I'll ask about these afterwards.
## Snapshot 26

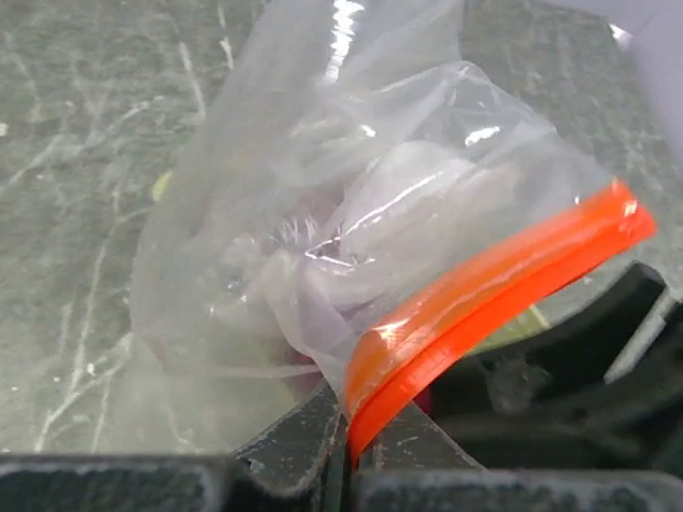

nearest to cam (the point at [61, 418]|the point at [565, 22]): The point at [61, 418]
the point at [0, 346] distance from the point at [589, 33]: 82.6 cm
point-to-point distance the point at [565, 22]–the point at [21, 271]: 75.6 cm
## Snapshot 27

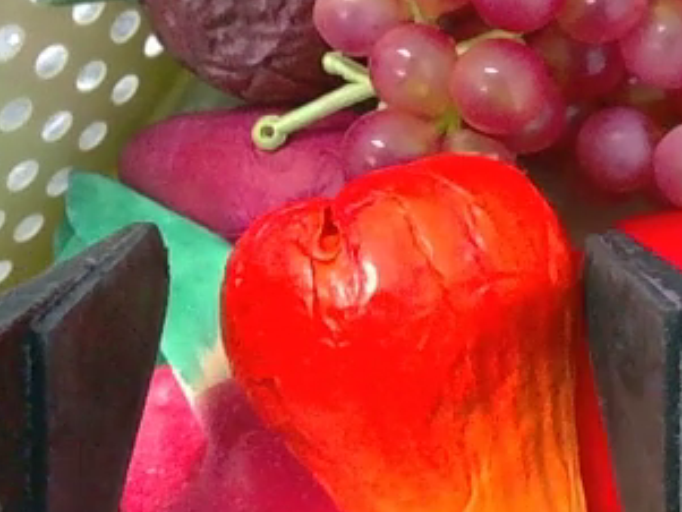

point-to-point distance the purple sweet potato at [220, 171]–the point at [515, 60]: 7.2 cm
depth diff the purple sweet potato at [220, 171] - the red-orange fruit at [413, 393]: 7.3 cm
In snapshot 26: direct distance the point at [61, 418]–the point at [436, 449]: 34.4 cm
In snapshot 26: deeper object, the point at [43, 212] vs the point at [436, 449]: The point at [43, 212]
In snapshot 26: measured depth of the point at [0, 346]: 36.9 cm
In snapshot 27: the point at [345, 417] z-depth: 12.9 cm
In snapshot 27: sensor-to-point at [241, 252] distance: 13.7 cm
